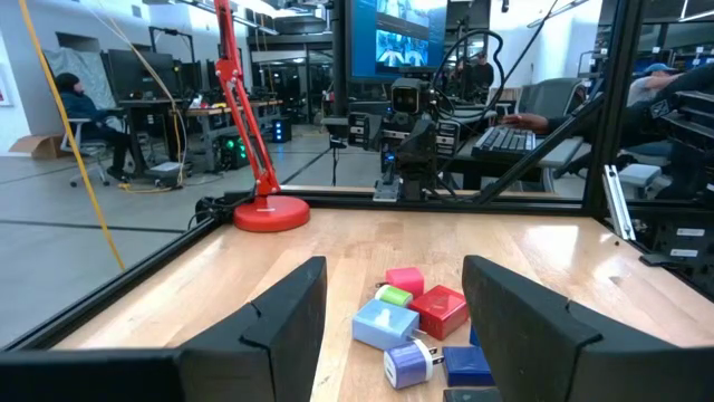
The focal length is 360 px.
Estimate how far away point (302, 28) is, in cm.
535.7
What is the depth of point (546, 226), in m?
0.67
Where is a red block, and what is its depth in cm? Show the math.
Location: (440, 306)
Opposite edges: (425, 292), (455, 329)
Size in the image = √((455 − 425)² + (329 − 292)²) = 48 px
Actual size ≈ 4.8 cm
Depth = focal length × actual size ÷ size in the image = 360 × 4.8 ÷ 48 = 36.0 cm
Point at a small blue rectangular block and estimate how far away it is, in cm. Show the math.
Location: (385, 323)
Opposite edges: (355, 316), (411, 335)
Size in the image = √((411 − 355)² + (335 − 316)²) = 59 px
Actual size ≈ 5.8 cm
Depth = focal length × actual size ÷ size in the image = 360 × 5.8 ÷ 59 = 35.4 cm
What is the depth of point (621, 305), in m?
0.43
